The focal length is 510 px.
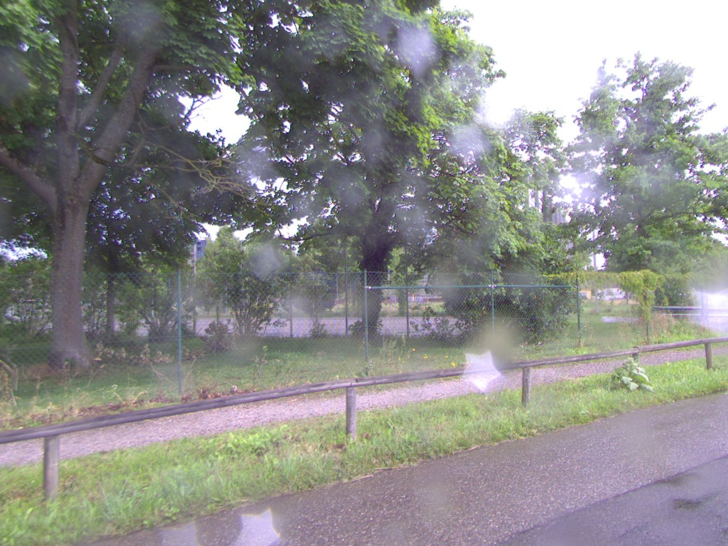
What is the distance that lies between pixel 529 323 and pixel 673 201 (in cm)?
915

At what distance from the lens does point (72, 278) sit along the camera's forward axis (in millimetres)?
10409

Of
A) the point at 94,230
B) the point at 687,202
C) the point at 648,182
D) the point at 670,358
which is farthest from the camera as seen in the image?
the point at 687,202

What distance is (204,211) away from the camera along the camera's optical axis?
16.0 m

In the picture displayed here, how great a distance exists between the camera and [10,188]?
14.3m

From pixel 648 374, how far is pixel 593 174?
13406mm

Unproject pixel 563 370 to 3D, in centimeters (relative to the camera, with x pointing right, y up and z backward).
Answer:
(339, -159, -870)

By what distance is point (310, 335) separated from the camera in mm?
17856

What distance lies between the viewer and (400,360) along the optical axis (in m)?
10.7

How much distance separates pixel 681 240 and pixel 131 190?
60.7ft

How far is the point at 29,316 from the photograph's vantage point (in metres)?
23.8

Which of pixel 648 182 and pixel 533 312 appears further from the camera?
pixel 648 182

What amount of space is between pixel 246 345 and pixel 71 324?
4.92 meters

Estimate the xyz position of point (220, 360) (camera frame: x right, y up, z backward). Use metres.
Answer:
(-3.11, -1.82, -11.16)

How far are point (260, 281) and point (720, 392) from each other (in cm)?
1508

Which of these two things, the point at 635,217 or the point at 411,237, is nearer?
the point at 411,237

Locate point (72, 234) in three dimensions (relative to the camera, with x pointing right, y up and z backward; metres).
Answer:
(-5.84, 0.75, -10.35)

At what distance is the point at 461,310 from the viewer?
48.4ft

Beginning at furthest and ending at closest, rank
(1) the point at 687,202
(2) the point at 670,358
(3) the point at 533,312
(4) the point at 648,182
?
(1) the point at 687,202 > (4) the point at 648,182 > (3) the point at 533,312 > (2) the point at 670,358

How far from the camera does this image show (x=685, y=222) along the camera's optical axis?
1962 cm

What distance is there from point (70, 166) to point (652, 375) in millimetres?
11039

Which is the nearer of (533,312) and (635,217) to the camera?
(533,312)

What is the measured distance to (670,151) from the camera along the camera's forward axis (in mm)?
18750
